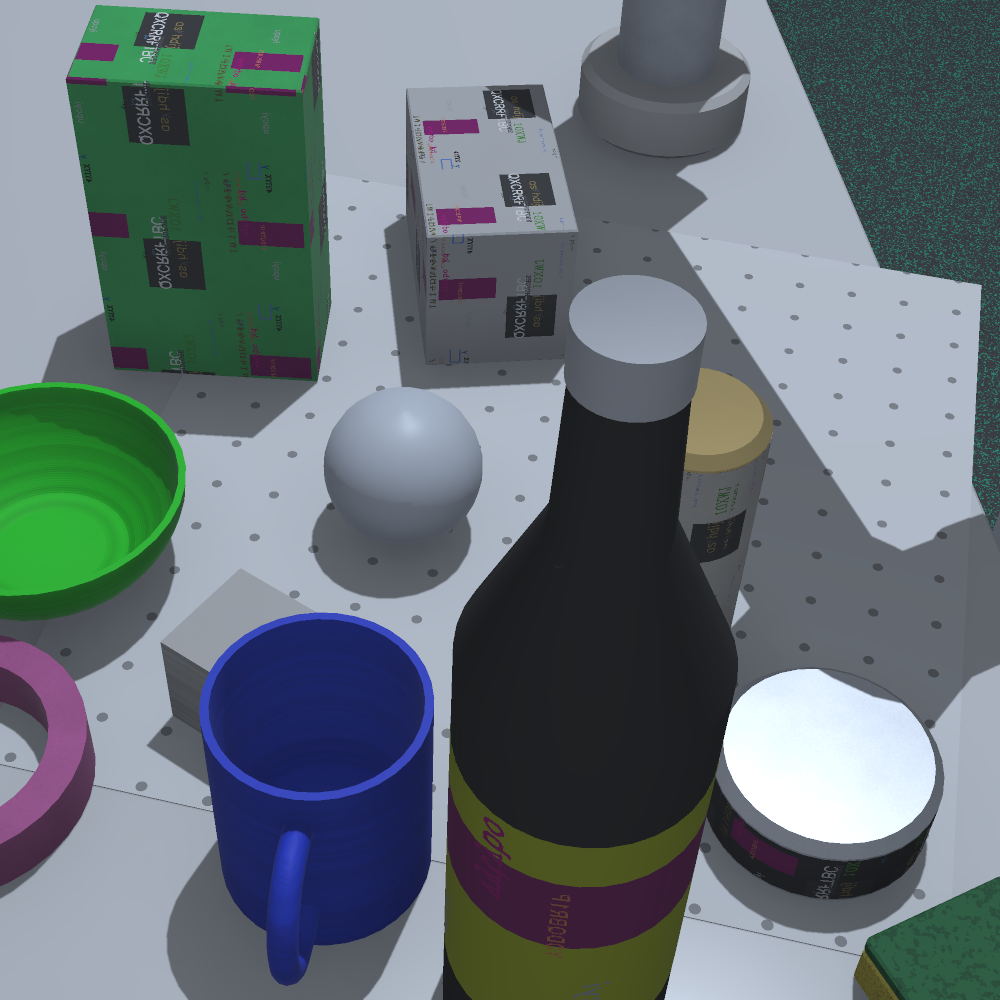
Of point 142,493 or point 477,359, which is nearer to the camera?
point 142,493

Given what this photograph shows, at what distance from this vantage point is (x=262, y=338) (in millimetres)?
774

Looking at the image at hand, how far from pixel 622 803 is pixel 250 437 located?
37.6 cm

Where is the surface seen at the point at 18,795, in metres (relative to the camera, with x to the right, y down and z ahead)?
(-0.171, 0.105, 0.600)

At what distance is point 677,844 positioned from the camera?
0.465 metres

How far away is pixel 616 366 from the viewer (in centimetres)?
35.7

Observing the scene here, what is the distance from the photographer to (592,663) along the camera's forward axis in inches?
16.17

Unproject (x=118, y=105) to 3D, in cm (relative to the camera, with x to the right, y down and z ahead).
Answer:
(-15.5, -16.1, 68.7)

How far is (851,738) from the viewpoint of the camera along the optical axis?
61.8 cm

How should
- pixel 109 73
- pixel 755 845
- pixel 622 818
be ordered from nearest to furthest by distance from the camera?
pixel 622 818
pixel 755 845
pixel 109 73

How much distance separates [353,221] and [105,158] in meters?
0.195

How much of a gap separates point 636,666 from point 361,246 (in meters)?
0.495

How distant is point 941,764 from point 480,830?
0.224m

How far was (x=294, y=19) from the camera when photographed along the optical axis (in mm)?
716

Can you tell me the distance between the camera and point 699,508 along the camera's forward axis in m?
0.589

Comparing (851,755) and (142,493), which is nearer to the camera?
(851,755)

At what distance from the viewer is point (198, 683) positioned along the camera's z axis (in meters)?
0.626
